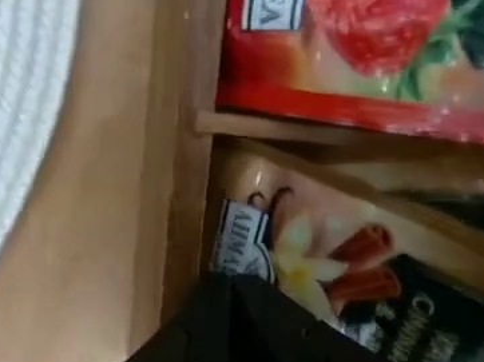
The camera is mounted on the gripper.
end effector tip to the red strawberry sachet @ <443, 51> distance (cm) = 6.7
